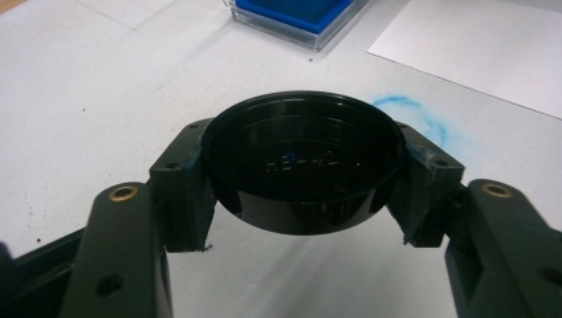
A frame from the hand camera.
depth of the spot at pixel column 561, row 211
=> Somewhere near 13.4cm.
depth of the spot at pixel column 265, row 107
=> Somewhere near 10.6cm.
depth of the spot at pixel column 204, row 188
=> Somewhere near 8.7cm.
depth of the spot at pixel column 112, row 208
=> Somewhere near 6.8cm.
depth of the spot at pixel column 64, row 54
=> Somewhere near 24.2cm.
depth of the spot at pixel column 487, row 53
=> Somewhere near 19.5cm.
Any idea how far the spot at pixel column 64, row 54 is from the spot at pixel column 406, row 151?
=> I'd say 28.4cm.
What's the straight distance from the spot at pixel column 204, row 188 over to the spot at pixel column 112, row 208?
=> Best guess: 2.6cm.
